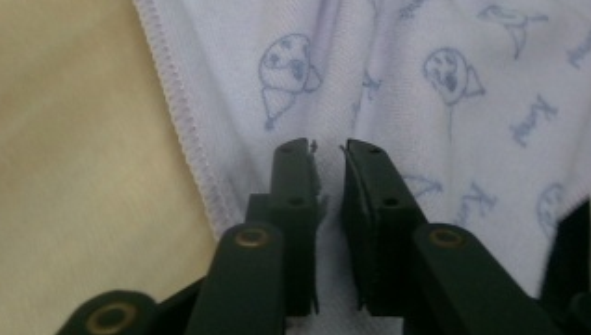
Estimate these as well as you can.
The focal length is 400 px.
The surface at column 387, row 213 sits 0.079 metres from the camera.
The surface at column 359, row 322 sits 0.098 metres from the camera.
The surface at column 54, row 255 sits 0.100 metres from the camera.
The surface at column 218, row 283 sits 0.061 metres from the camera.
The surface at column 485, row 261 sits 0.066 metres from the camera.
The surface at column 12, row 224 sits 0.099 metres from the camera.
